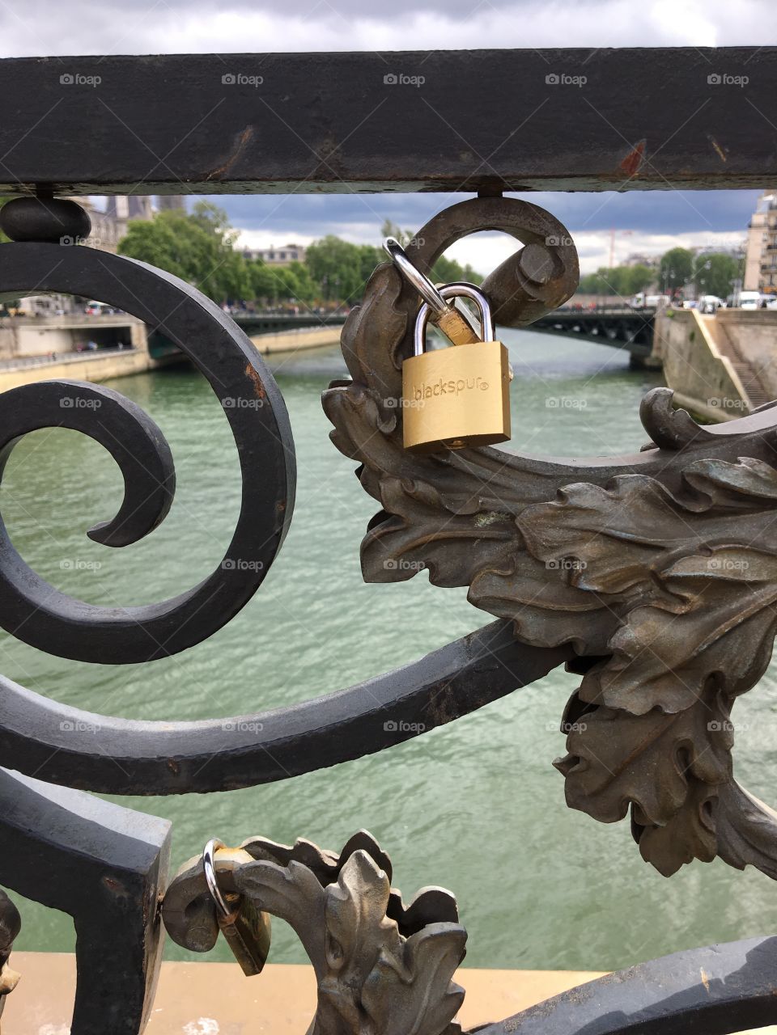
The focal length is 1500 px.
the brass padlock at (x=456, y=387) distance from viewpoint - 24.9in
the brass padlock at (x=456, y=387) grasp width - 1.8in
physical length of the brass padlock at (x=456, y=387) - 2.8in
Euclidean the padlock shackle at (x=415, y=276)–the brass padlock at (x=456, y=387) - 2.0in
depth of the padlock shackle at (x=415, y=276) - 24.9in
